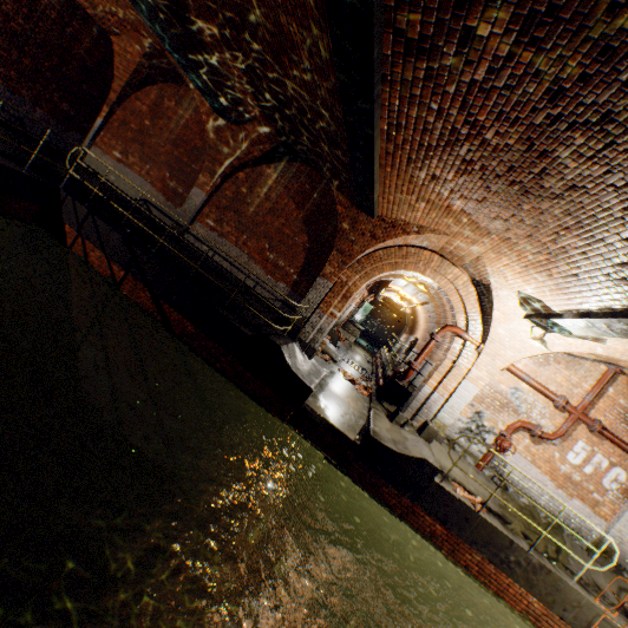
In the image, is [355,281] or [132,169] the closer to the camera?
[355,281]

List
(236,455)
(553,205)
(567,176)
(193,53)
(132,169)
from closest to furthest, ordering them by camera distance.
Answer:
(567,176) < (553,205) < (193,53) < (236,455) < (132,169)

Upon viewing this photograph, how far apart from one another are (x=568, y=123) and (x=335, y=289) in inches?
311

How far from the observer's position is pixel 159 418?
9.84 meters

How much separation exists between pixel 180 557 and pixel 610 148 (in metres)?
10.4

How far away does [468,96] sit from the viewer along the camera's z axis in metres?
4.02

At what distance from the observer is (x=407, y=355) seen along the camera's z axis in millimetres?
23397

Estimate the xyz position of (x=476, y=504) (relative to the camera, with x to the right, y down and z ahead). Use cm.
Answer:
(363, 428, 873)

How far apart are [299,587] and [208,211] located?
10.8 meters

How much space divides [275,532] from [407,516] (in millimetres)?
3300

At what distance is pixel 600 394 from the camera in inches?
405

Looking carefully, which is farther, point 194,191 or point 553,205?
point 194,191

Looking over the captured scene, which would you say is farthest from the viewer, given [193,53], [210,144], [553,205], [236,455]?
[210,144]

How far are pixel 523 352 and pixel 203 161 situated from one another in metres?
11.1

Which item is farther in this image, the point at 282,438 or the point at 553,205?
the point at 282,438

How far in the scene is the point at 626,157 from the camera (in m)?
3.64

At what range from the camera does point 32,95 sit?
34.1 ft

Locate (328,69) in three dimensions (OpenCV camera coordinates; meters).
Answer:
(0.19, -3.28, 5.00)

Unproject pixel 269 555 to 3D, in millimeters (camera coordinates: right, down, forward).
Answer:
(-1137, 6048, 9553)

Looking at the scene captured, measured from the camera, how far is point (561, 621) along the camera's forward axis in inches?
329

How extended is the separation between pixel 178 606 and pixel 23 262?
9.77 meters

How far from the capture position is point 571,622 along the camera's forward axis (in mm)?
8261

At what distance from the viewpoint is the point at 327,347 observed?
1606 cm
